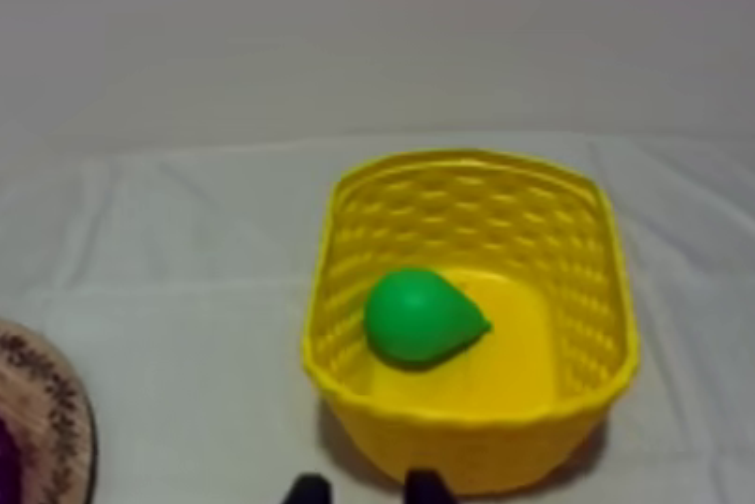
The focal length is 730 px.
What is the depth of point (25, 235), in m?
0.590
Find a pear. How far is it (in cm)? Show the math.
Location: (424, 321)
Opposite edges: (384, 276), (448, 357)
Span in pixels = √((448 − 384)² + (357 − 276)²) = 103 px
Actual span ≈ 7.0 cm
Depth = focal length × actual span / span in pixels = 730 × 7.0 / 103 = 49.6 cm
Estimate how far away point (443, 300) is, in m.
0.462
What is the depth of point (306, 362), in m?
0.363
